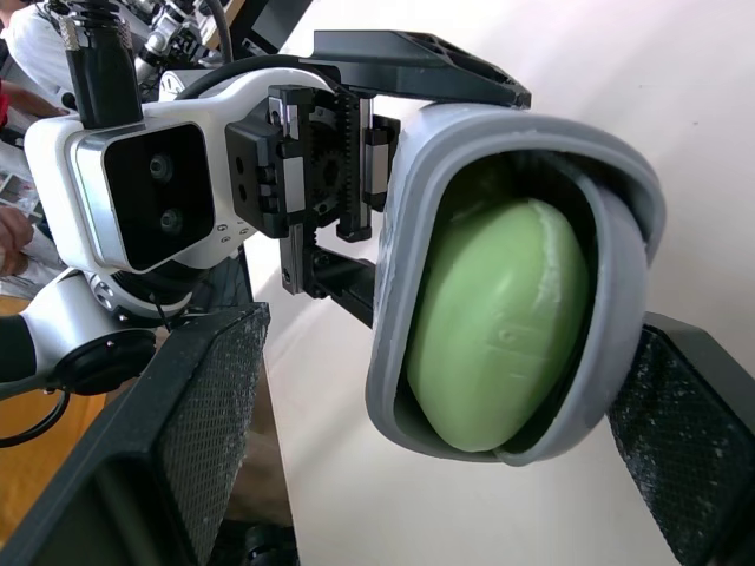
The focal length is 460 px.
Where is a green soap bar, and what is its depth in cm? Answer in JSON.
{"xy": [499, 315], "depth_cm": 6.5}
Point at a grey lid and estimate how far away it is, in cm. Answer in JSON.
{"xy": [450, 136], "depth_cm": 6.6}
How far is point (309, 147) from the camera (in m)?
0.15
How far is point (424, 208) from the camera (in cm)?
6.7
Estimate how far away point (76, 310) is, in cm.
28.4
